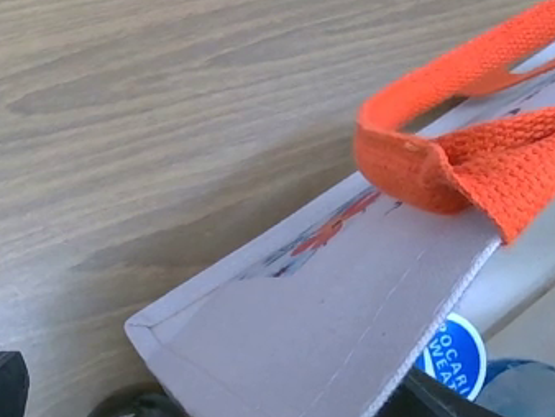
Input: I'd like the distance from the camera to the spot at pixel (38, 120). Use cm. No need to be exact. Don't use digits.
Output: Thirty-five centimetres.
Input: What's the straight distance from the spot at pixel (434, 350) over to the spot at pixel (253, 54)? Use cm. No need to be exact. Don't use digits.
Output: Twenty-six centimetres.
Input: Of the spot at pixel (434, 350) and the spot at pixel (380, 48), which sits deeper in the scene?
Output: The spot at pixel (380, 48).
